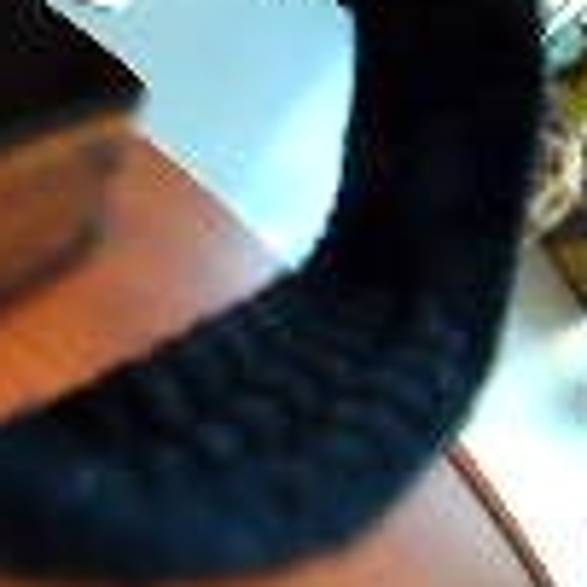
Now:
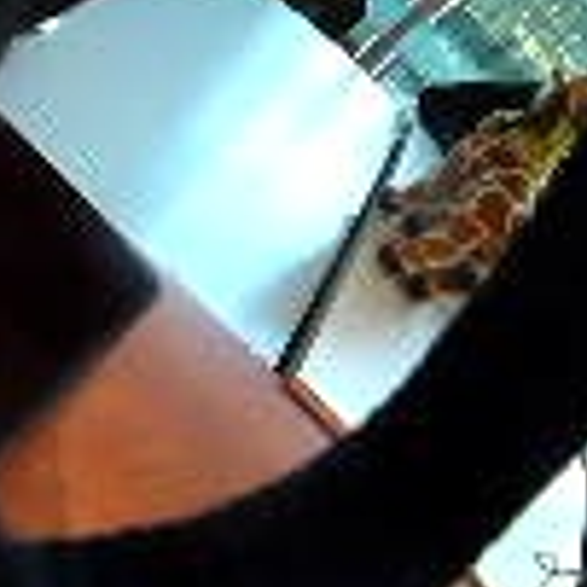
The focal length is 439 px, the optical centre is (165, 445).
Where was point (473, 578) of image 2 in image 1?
[533, 560]
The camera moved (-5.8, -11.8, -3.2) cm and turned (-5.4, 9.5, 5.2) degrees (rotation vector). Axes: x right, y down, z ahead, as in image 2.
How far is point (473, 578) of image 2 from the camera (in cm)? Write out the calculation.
In image 1: (533, 560)
Lens distortion: too large to triangulate
Depth by eye ≈ 47.6 cm
